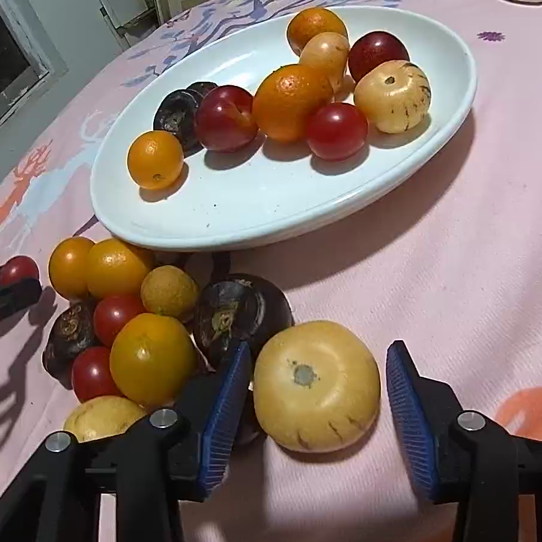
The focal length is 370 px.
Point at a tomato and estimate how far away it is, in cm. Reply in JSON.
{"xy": [19, 270], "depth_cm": 17.6}
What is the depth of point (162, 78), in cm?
27.3
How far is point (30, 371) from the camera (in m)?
0.172
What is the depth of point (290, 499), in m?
0.107
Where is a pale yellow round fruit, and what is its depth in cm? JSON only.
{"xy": [316, 386], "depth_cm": 10.2}
